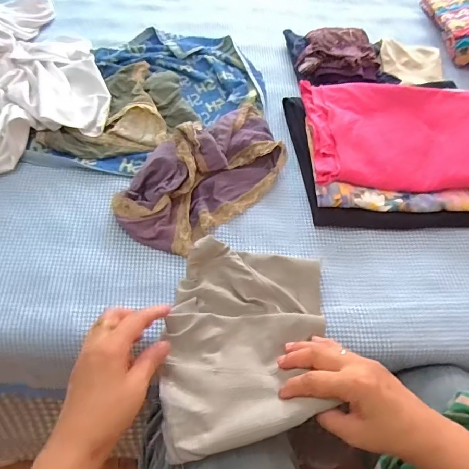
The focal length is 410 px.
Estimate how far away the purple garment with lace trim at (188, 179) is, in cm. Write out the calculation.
Edges: (125, 231), (268, 126)
Physical span ~ 24.4 cm
Span in the image = sqrt((268 - 125)**2 + (231 - 126)**2) = 177 px
Depth = focal length * physical span / span in the image = 410 * 24.4 / 177 = 56.5 cm
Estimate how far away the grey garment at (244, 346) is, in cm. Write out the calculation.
Edges: (211, 235), (211, 455)
Physical span ~ 23.2 cm
Span in the image = 455 - 235 = 220 px
Depth = focal length * physical span / span in the image = 410 * 23.2 / 220 = 43.2 cm
